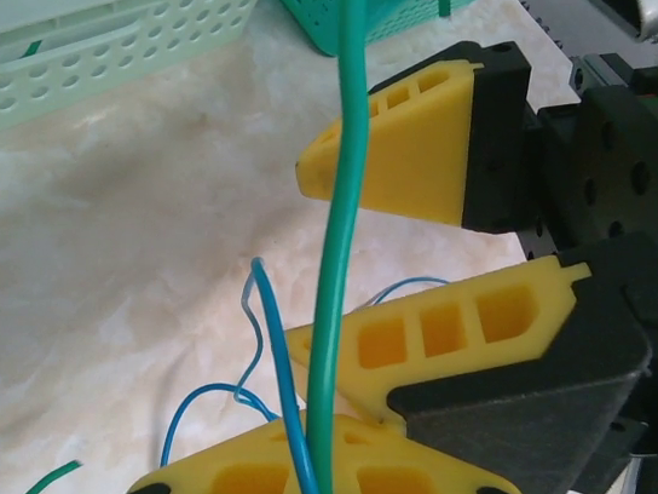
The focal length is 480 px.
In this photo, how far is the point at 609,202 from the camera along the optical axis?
0.366 ft

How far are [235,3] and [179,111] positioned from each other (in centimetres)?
6.5

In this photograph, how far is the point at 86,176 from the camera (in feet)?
0.75

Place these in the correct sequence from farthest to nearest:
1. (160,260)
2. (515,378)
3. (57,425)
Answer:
(160,260)
(57,425)
(515,378)

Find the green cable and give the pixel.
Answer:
(355, 76)

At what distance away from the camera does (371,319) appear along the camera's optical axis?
0.310 feet

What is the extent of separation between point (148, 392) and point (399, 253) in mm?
167

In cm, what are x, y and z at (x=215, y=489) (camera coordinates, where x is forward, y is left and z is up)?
(6.6, 1.6, -3.5)

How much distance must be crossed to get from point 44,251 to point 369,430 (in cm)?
18.8

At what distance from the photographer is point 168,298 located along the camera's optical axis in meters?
0.23

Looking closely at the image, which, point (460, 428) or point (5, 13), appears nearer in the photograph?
point (460, 428)

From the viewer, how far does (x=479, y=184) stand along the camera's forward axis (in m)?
0.16

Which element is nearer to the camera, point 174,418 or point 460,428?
point 460,428

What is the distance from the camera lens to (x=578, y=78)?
0.15 metres

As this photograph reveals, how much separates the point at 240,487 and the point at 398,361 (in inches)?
1.47

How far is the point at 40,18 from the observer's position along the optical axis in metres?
0.16

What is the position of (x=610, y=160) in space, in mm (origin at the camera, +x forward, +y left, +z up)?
(111, -65, 20)

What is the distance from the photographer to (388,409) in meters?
0.08
